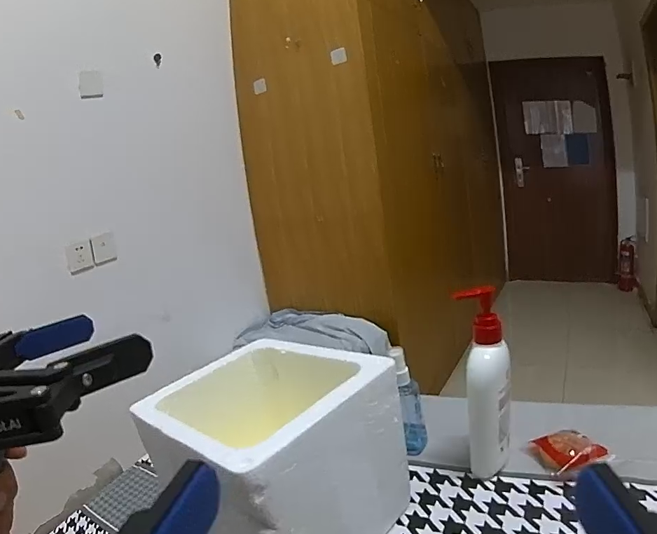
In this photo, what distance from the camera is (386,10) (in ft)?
5.10

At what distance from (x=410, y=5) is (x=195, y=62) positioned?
103.0 cm

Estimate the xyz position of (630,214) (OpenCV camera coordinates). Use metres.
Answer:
(2.533, -0.567, 3.008)

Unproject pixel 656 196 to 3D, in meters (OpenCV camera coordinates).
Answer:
(2.048, -0.556, 2.146)

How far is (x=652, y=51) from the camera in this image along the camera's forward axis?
1.82 m

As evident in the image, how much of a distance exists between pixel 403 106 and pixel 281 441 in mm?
1654

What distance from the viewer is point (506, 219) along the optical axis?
3.63 metres

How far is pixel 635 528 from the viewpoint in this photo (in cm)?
5.8

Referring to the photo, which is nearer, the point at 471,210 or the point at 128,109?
the point at 128,109

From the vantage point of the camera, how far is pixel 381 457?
1.087ft

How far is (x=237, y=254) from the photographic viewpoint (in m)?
1.71

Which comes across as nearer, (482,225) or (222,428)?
(222,428)

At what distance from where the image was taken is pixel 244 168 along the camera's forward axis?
175.9cm

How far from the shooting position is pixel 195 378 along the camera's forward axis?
1.281 ft

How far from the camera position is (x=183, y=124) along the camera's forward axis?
4.811 feet

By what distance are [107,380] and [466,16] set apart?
3.53m

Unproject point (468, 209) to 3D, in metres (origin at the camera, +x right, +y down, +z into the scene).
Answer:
(0.858, -0.373, 2.564)

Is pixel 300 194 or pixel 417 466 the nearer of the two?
pixel 417 466

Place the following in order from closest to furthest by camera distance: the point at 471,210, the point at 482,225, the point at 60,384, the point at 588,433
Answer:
the point at 60,384 < the point at 588,433 < the point at 471,210 < the point at 482,225

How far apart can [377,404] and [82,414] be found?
1.14 metres

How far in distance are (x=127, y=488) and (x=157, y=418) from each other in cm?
26.5

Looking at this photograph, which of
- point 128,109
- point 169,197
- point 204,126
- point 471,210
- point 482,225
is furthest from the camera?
point 482,225

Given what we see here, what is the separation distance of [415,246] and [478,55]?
2.32 metres
